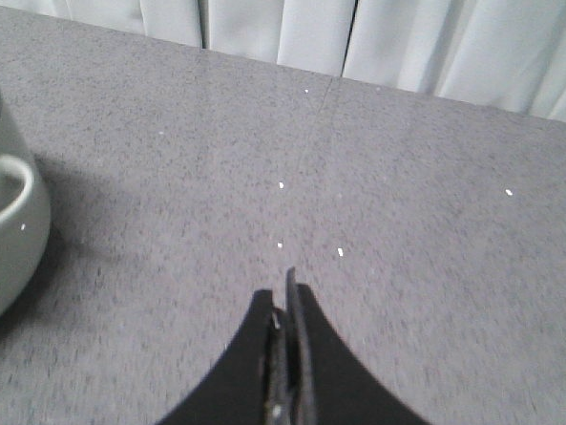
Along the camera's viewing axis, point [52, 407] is 30 cm out.
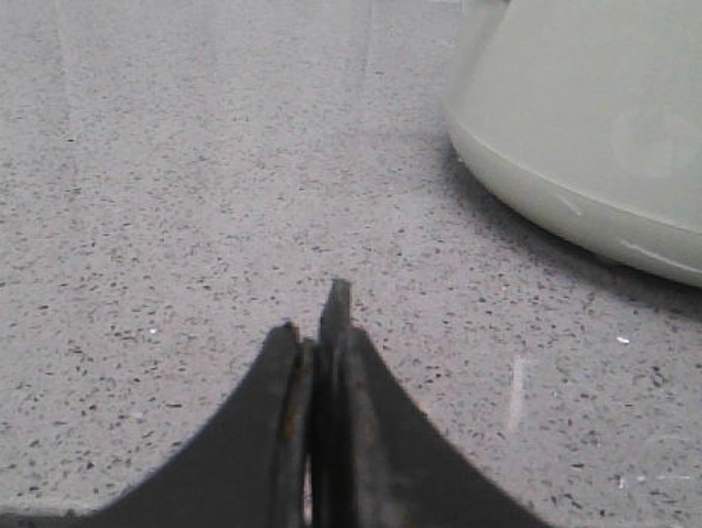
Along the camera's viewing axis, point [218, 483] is 7 cm out.
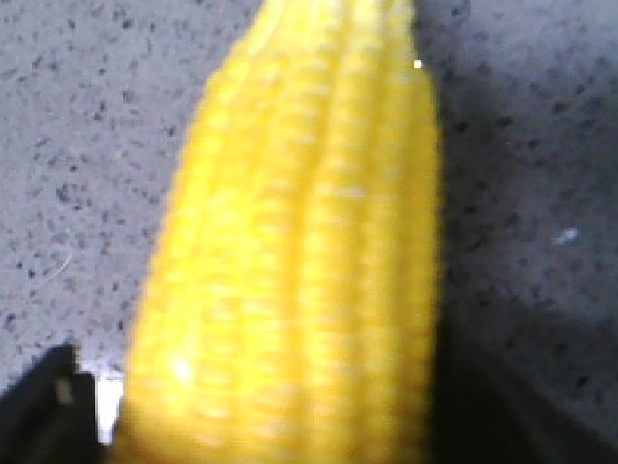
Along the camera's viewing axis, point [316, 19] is 11 cm out.
